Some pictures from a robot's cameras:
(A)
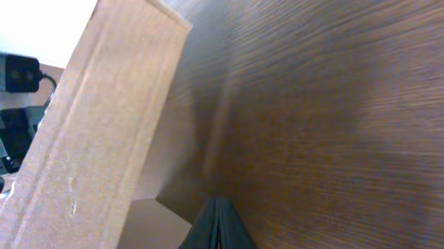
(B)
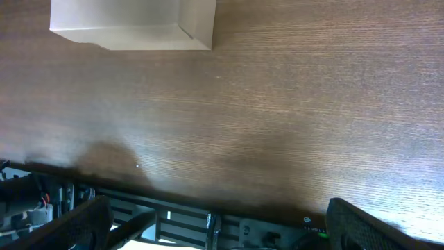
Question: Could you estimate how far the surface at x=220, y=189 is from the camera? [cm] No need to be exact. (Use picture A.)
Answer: Looking through the camera, the surface at x=220, y=189 is about 18 cm away.

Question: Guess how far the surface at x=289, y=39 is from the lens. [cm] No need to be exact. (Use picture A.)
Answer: The surface at x=289, y=39 has a depth from the camera of 15 cm.

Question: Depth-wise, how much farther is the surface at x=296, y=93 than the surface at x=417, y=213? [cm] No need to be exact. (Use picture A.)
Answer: Subtracting the depth of the surface at x=417, y=213 from that of the surface at x=296, y=93 gives 5 cm.

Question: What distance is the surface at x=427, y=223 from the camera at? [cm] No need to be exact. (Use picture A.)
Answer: Relative to the camera, the surface at x=427, y=223 sits at a depth of 8 cm.

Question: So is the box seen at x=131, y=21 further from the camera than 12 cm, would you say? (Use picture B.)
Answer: Yes

